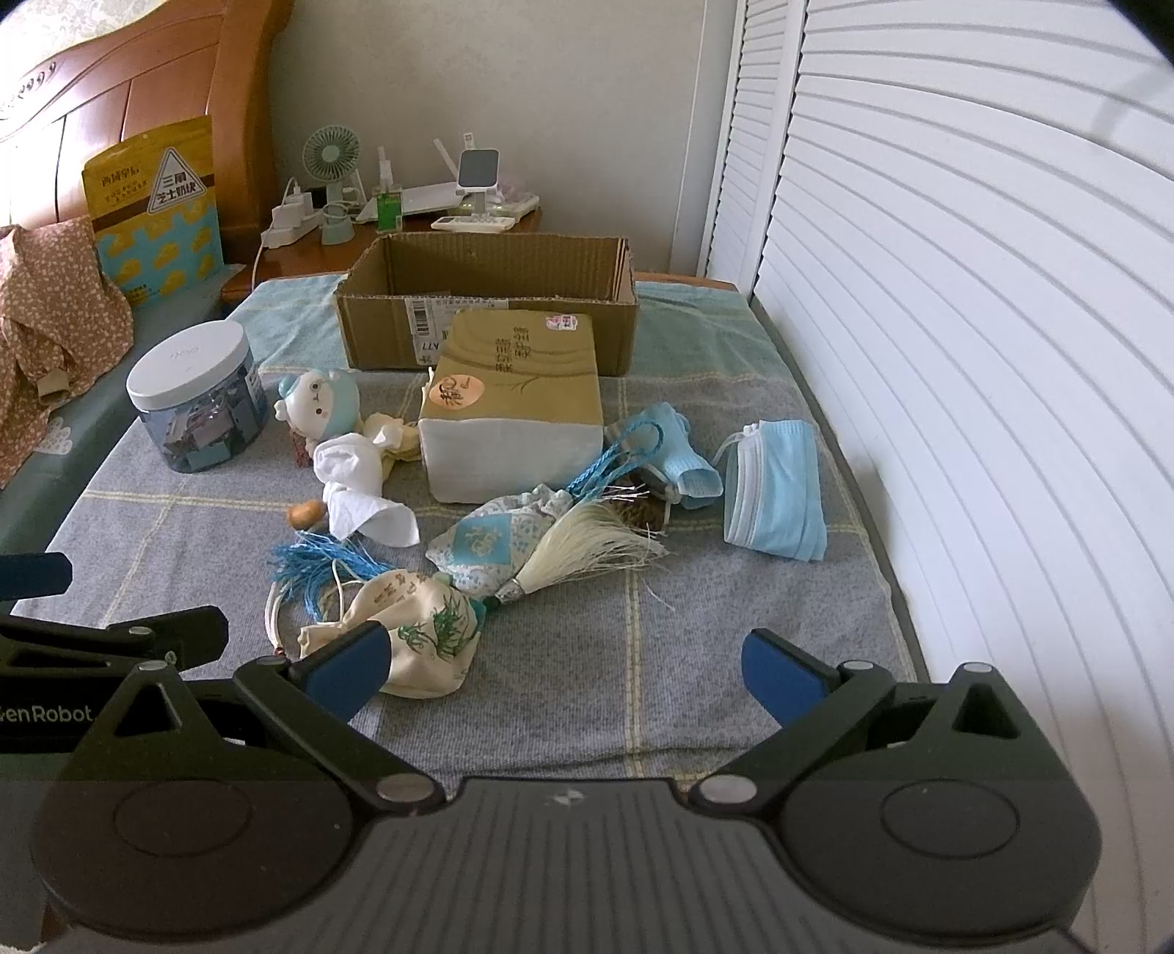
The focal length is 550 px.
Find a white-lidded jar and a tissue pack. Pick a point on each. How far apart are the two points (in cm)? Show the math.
White-lidded jar: at (197, 392), depth: about 28.9 cm
Tissue pack: at (511, 415), depth: about 27.0 cm
Offset in the image plane: about 21.3 cm
Depth offset = 28.9 - 27.0 = 1.9 cm
Straight-line distance = sqrt(offset in the image plane^2 + depth offset^2) = sqrt(21.3^2 + 1.9^2) = 21.4 cm
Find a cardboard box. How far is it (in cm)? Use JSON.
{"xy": [397, 303], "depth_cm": 36.1}
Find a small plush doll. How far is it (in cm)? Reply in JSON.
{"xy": [320, 402], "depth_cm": 29.9}
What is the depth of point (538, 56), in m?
0.764
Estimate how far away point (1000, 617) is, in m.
0.193
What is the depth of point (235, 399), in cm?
31.9
